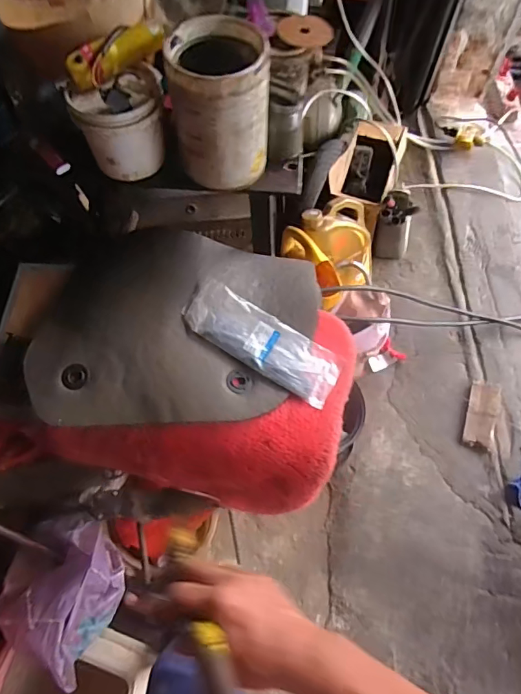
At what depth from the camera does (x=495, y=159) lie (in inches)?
63.53

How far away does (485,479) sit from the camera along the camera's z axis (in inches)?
46.46

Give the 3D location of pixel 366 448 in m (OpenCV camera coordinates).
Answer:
(0.281, 0.271, 1.278)

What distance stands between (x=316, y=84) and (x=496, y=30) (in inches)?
26.75

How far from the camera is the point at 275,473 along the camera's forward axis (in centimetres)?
74.5

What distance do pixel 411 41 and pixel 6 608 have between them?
1.98 m

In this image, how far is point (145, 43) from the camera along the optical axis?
2.108ft

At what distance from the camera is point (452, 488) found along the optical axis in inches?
46.47

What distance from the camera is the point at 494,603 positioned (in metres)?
1.06

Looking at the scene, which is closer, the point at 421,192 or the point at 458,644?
the point at 458,644

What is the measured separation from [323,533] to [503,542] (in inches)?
16.45

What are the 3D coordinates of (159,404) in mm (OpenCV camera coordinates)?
(-152, 87, 721)

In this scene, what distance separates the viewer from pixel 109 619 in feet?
3.28

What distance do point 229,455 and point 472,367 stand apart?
0.86 metres

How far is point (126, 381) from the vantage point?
28.59 inches

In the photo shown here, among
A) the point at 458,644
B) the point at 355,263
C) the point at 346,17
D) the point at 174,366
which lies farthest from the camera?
the point at 346,17

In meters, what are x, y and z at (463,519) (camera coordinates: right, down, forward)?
(0.486, 0.412, 1.147)

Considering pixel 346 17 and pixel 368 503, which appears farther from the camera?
pixel 346 17

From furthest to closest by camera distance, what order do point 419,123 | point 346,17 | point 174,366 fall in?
1. point 419,123
2. point 346,17
3. point 174,366

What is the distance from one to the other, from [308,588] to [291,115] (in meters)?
1.02

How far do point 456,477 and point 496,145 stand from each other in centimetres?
113.9

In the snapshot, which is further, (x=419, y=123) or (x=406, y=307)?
(x=419, y=123)

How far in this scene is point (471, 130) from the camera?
1630 mm
